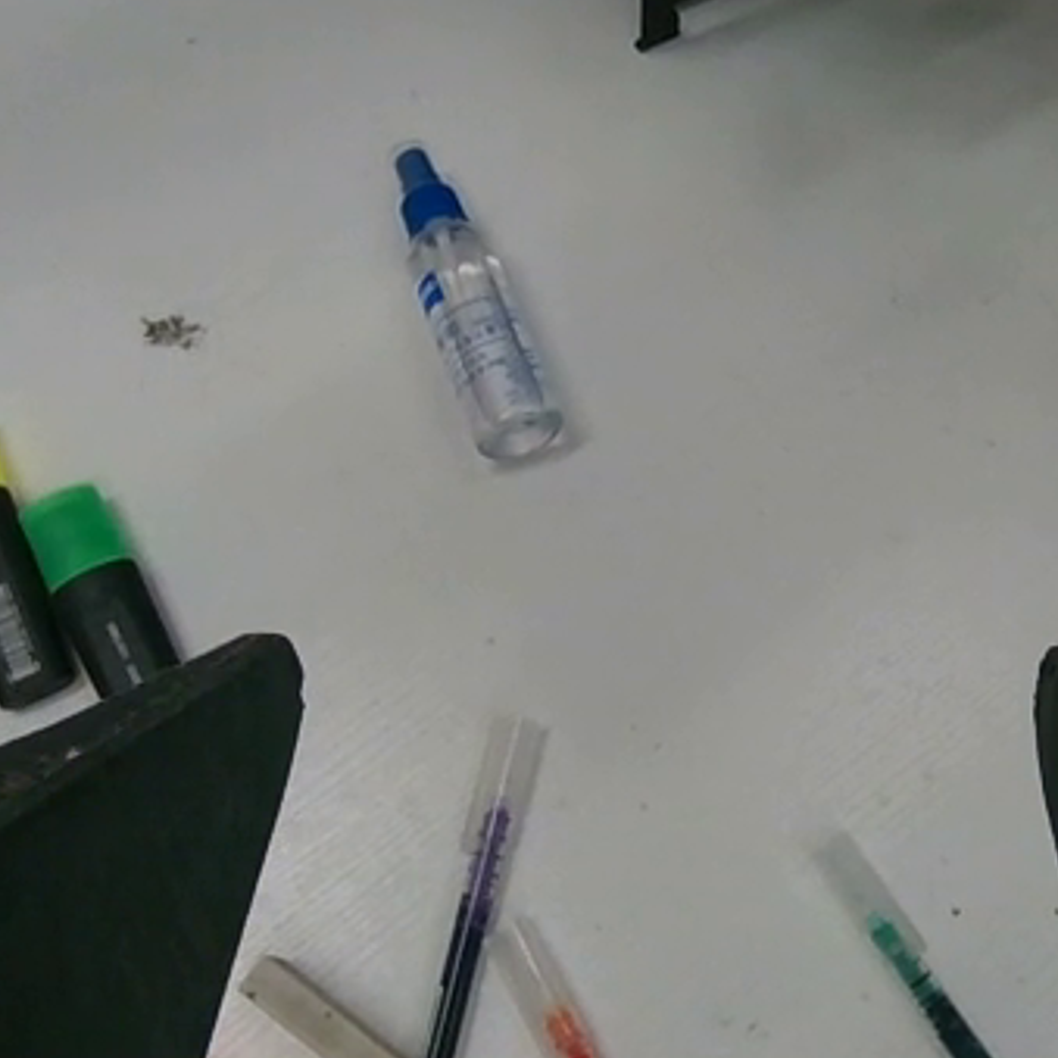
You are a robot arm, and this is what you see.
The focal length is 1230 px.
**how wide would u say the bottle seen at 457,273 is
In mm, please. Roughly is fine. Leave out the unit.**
31

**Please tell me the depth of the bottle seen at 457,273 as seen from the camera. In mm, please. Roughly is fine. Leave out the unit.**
429

